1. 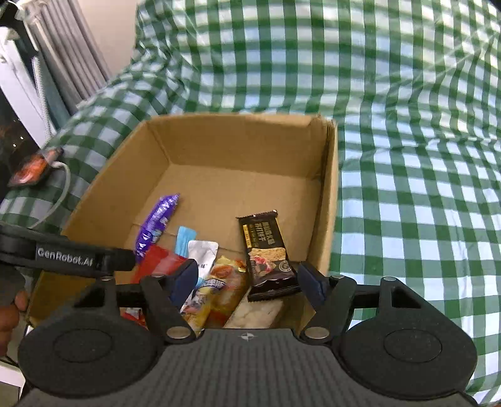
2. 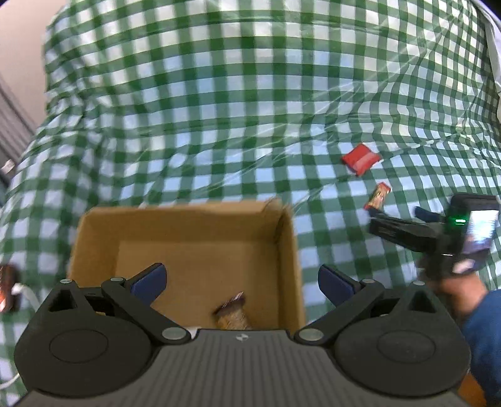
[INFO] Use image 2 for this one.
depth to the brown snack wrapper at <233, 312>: 277 mm.
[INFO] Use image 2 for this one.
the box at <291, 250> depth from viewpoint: 239 mm.
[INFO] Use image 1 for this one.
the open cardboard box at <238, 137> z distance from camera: 310 mm.
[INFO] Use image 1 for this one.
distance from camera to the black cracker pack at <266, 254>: 236 mm.
